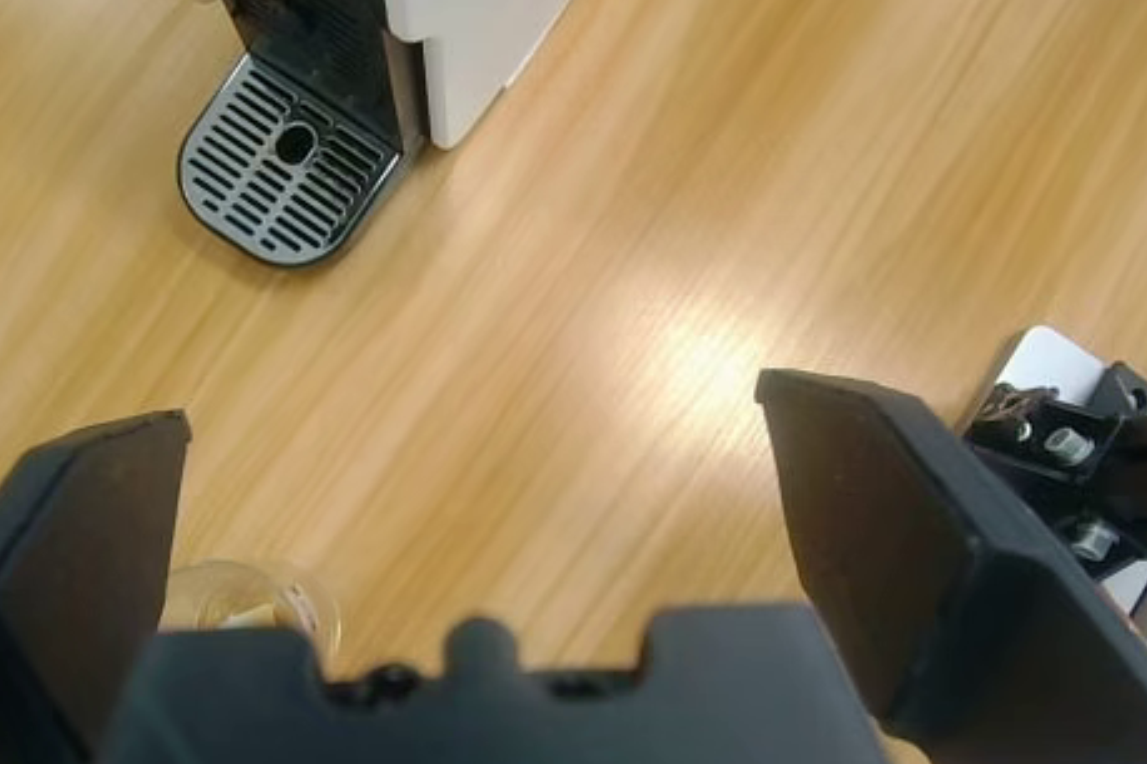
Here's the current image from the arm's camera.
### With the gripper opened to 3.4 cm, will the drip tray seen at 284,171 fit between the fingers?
Nope.

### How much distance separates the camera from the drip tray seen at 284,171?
32.8 cm.

